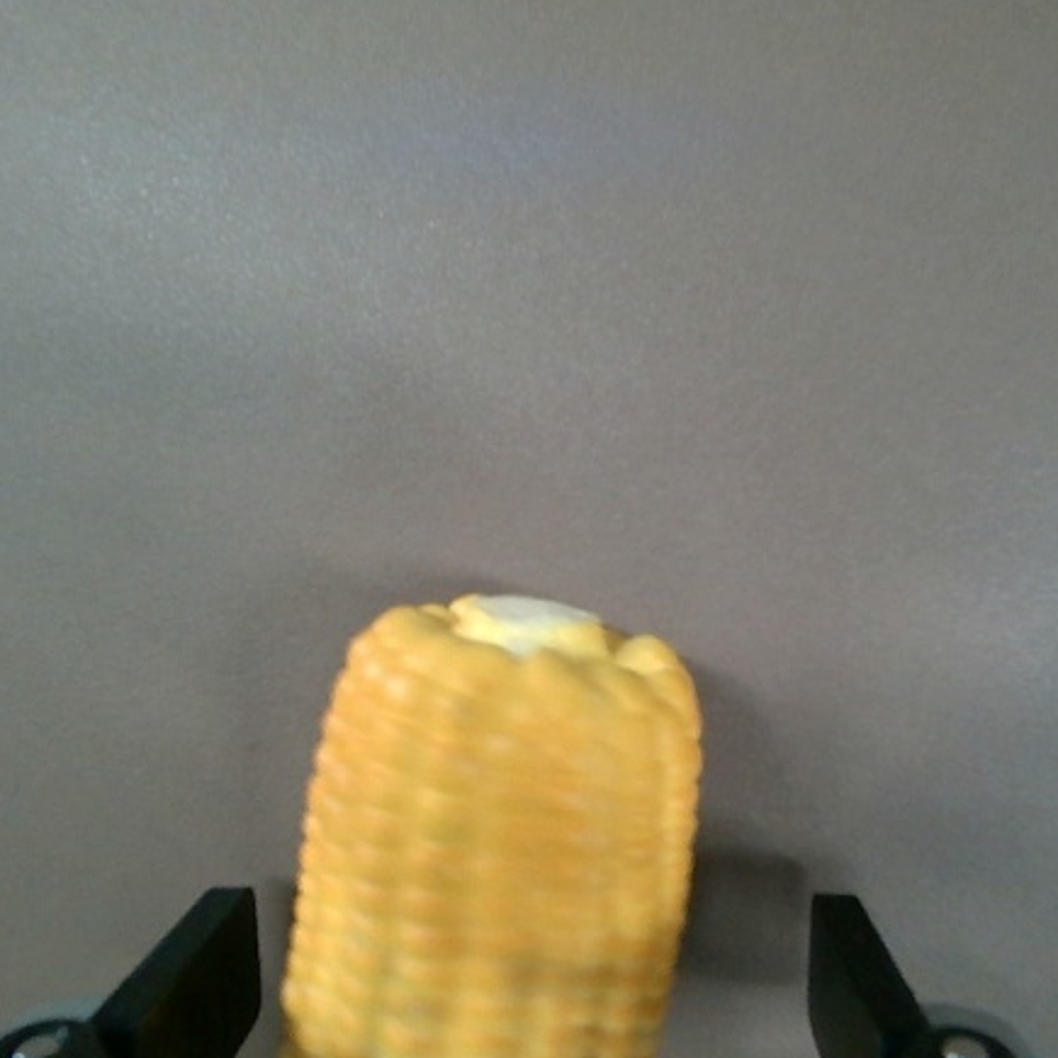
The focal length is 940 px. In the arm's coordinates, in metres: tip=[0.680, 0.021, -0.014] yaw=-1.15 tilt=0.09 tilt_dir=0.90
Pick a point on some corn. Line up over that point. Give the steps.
Corn: at (497, 862)
Going straight down, the gripper lands at: (542, 915)
Gap right in the picture ≈ -0.001 m
Gap up in the picture ≈ 0.025 m
Picture right, in the arm's axes = (cos(yaw), sin(yaw)) = (cos(-1.15), sin(-1.15)) = (0.408, -0.913)
Picture up, in the arm's axes = (-sin(yaw), cos(yaw)) = (0.913, 0.408)
Move = gap right * picture right + gap up * picture up = -0.001 * (0.408, -0.913) + 0.025 * (0.913, 0.408) = (0.022, 0.011) m
New position = tip + move = (0.680, 0.021) + (0.022, 0.011) = (0.702, 0.032) m
Length of the move = sqrt(0.022^2 + 0.011^2) = 0.025 m
Already lined up (within 0.02 m)? 0.025 >= 0.02, so no
